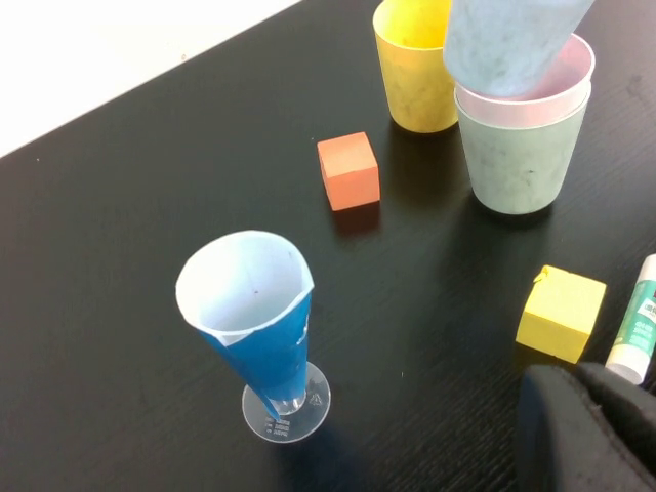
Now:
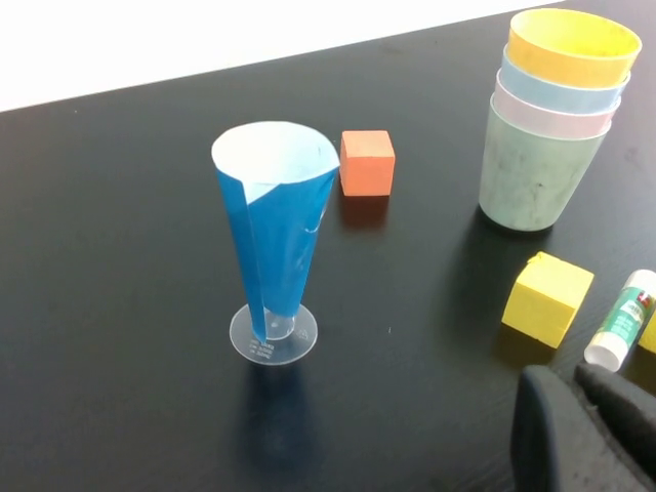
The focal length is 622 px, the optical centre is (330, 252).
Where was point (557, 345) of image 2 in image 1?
[575, 361]
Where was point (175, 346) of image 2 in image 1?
[193, 440]
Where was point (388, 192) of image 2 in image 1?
[378, 197]
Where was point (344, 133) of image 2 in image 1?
[320, 145]
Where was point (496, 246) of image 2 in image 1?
[500, 244]
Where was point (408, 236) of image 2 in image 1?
[406, 250]
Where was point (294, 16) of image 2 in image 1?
out of view
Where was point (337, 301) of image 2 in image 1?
[345, 350]
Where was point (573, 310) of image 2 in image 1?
[587, 334]
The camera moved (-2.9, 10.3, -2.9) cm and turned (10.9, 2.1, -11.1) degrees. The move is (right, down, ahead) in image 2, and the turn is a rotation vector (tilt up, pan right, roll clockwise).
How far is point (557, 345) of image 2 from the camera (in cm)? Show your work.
Match in image 1: (575, 361)
Lens distortion: small
Corrected for the turn = (575, 361) rotated by (-10.9, -2.1, 11.1) degrees = (525, 532)
Parallax in y = 532 − 345 = 187 px
Pixels from centre = 532 − 252 = 280 px
Depth = (focal length × move down − pixels from centre × move ahead) ÷ parallax = (622 × 10.3 − 280 × (-2.9)) ÷ 187 = (6406.6 − (-812)) ÷ 187 = 7218.6 ÷ 187 = 38.6 cm
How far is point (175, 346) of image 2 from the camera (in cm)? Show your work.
Match in image 1: (193, 440)
Lens distortion: small
Corrected for the turn = (193, 440) rotated by (-10.9, -2.1, 11.1) degrees = (109, 545)
Parallax in y = 545 − 346 = 199 px
Pixels from centre = 545 − 252 = 293 px
Depth = (focal length × move down − pixels from centre × move ahead) ÷ parallax = (622 × 10.3 − 293 × (-2.9)) ÷ 199 = (6406.6 − (-849.7)) ÷ 199 = 7256.3 ÷ 199 = 36.5 cm
